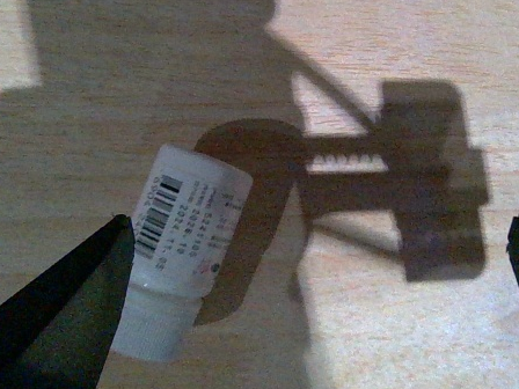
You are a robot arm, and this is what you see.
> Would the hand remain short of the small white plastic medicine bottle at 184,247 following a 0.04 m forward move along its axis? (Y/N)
N
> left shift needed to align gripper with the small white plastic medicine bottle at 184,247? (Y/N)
Y
